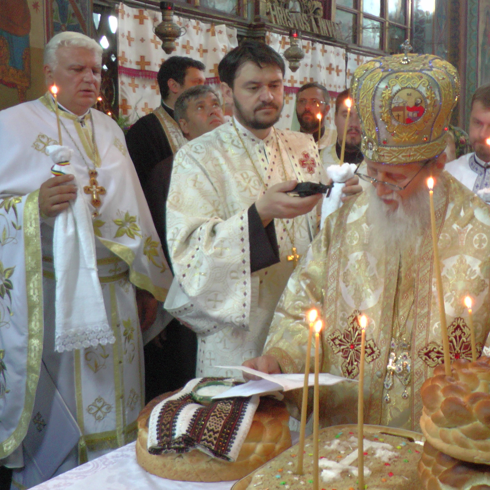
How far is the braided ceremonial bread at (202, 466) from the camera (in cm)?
162.8
